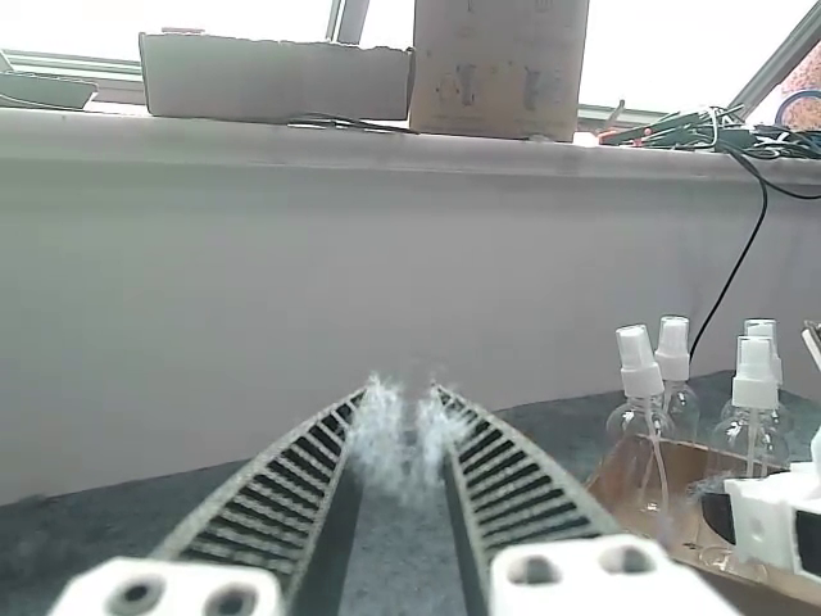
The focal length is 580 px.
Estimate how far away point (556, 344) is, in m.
0.602
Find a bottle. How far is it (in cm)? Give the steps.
Location: (683, 407)
Edge pixels: (668, 316), (685, 441)
Size in the image = √((685 − 668)² + (441 − 316)²) = 126 px
True size ≈ 8.6 cm
Distance = focal length × true size ÷ size in the image = 580 × 8.6 ÷ 126 = 39.6 cm
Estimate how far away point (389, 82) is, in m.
0.445
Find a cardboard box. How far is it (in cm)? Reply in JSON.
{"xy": [497, 63], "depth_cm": 52.4}
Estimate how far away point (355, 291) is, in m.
0.495
